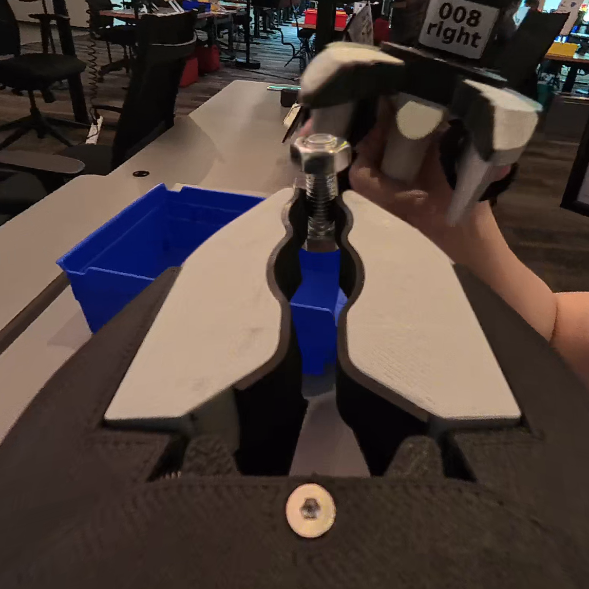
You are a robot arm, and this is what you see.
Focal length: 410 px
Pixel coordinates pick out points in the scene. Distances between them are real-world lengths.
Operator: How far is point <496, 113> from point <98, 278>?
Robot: The actual distance between point <496, 113> and point <98, 278> is close to 39.9 centimeters.
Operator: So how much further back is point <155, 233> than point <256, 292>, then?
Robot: The depth of point <155, 233> exceeds that of point <256, 292> by 50.1 centimeters.
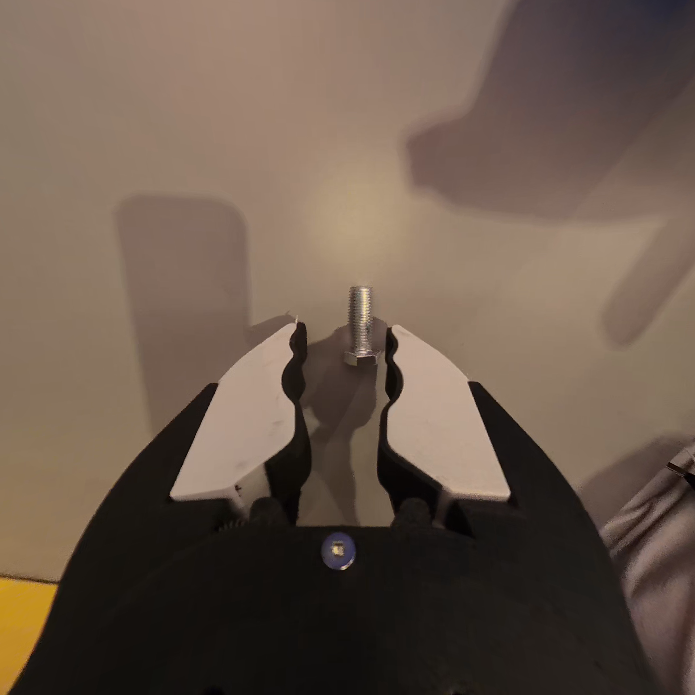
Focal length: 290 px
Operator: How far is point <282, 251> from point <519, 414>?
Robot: The actual distance between point <282, 251> and point <519, 414> is close to 18.0 centimeters.
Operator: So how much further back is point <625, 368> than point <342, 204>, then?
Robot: The depth of point <625, 368> exceeds that of point <342, 204> by 6.7 centimeters.
